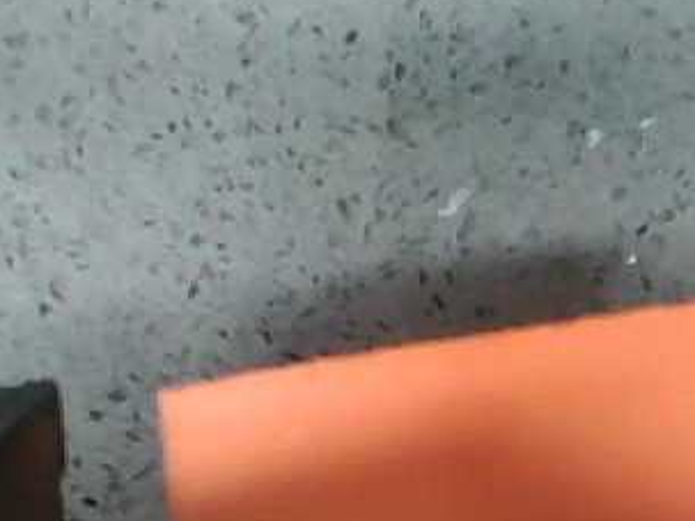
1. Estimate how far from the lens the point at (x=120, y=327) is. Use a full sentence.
From the lens, the point at (x=120, y=327) is about 0.172 m away.
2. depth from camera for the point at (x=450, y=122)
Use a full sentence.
From where the picture was taken, the point at (x=450, y=122) is about 0.178 m away.
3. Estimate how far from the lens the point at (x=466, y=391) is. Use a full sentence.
The distance from the camera to the point at (x=466, y=391) is 0.109 m.
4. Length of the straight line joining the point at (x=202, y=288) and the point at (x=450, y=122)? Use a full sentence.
The distance from the point at (x=202, y=288) to the point at (x=450, y=122) is 0.046 m.
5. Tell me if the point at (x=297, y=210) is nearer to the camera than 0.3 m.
Yes
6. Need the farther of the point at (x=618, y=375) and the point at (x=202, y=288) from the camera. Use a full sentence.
Measured from the camera, the farther of the point at (x=618, y=375) and the point at (x=202, y=288) is the point at (x=202, y=288).
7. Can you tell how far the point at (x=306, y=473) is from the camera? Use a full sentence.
Looking through the camera, the point at (x=306, y=473) is about 0.108 m away.
